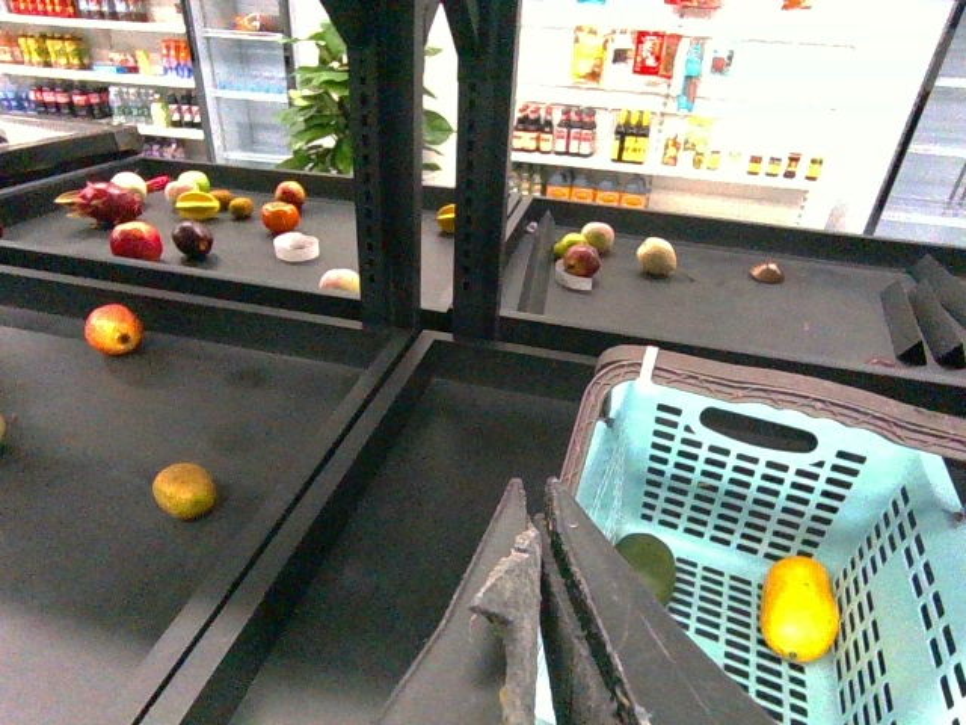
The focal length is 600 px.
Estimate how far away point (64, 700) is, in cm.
49.2
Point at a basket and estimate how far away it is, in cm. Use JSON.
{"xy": [710, 484], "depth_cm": 61.0}
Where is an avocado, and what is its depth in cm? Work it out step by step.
Position in the image: (649, 564)
Edge pixels: (629, 533), (674, 586)
Apparent size = √((674 - 629)² + (586 - 533)²) = 70 px
Real size ≈ 6.2 cm
Depth = focal length · real size / apparent size = 600 · 6.2 / 70 = 53.1 cm
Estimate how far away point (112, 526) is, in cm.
65.6
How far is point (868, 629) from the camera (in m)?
0.496
